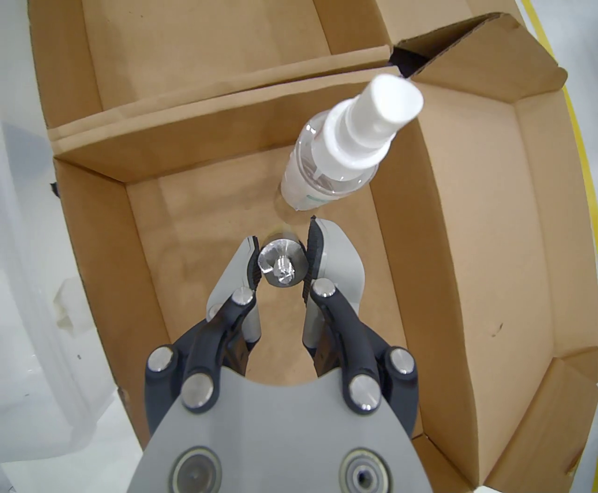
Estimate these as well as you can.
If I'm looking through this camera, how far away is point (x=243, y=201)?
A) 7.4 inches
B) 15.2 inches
A)

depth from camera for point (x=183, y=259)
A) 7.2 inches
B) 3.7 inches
A)

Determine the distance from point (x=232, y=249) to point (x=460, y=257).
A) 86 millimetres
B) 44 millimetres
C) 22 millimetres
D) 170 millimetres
D)

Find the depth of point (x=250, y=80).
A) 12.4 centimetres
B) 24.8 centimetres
A)

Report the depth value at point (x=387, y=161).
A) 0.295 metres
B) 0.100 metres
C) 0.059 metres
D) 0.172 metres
D)

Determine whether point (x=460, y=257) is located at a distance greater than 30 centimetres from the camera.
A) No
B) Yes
A)

